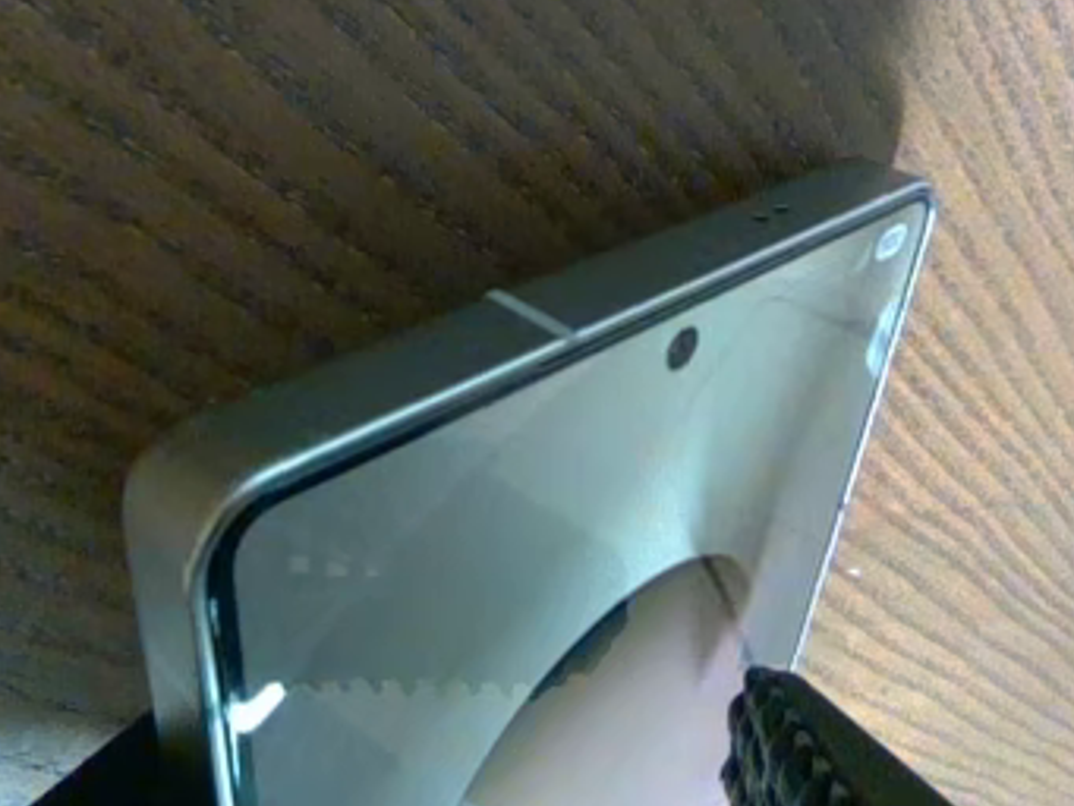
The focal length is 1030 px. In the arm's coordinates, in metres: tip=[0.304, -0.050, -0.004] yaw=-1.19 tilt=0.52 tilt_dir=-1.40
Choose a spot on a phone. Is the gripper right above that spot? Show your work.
Phone: pixel (480, 543)
Spot straight below the gripper: (482, 727)
Gap right in the image: about -0.003 m
Gap up in the image: about 0.028 m
Image right, in the arm's axes = (cos(yaw), sin(yaw)) = (cos(-1.19), sin(-1.19)) = (0.372, -0.928)
Image up, in the arm's axes = (-sin(yaw), cos(yaw)) = (0.928, 0.372)
Move = gap right * image right + gap up * image up = -0.003 * (0.372, -0.928) + 0.028 * (0.928, 0.372) = (0.025, 0.013) m
New position = tip + move = (0.304, -0.050) + (0.025, 0.013) = (0.329, -0.037) m
Distance to move = sqrt(0.025^2 + 0.013^2) = 0.028 m
Lined up (within 0.02 m)? 0.028 >= 0.02, so no
